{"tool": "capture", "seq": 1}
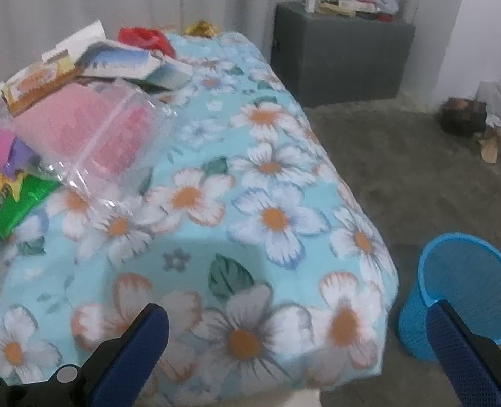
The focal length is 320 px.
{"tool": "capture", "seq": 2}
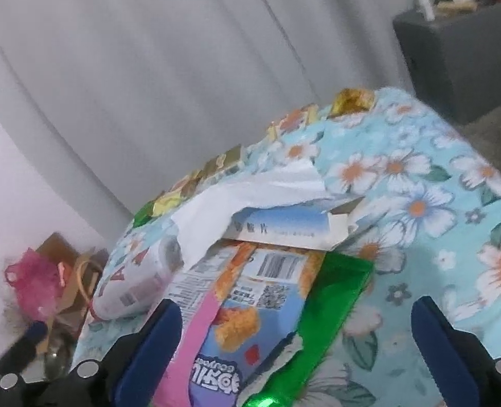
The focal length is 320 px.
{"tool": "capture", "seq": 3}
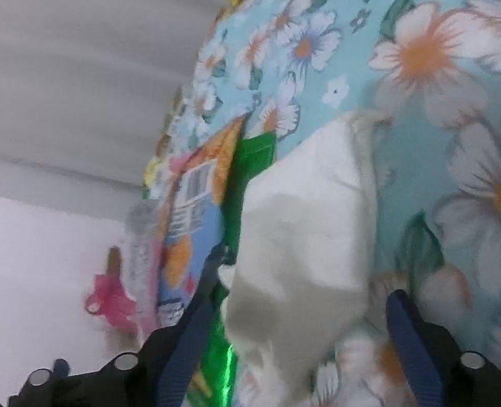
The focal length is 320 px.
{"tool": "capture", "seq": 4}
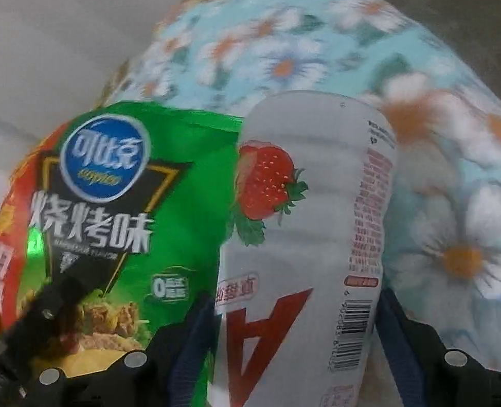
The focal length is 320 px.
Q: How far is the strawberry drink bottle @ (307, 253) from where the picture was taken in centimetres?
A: roughly 9.7 cm
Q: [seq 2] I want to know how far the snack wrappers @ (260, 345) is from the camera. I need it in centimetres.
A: roughly 21.6 cm
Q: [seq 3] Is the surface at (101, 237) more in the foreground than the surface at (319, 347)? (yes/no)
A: no
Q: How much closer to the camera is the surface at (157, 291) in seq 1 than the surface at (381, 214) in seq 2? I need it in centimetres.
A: 10.0 cm
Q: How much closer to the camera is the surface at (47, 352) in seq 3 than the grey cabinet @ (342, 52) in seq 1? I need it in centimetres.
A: 21.4 cm
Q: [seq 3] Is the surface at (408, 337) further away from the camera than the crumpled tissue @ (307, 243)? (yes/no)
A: no
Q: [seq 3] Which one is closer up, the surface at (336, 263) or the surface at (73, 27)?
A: the surface at (336, 263)
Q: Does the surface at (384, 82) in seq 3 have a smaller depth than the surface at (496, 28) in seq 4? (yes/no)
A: yes
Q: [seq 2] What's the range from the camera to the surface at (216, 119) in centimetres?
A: roughly 114.6 cm
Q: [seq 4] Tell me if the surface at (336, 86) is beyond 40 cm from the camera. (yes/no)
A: no
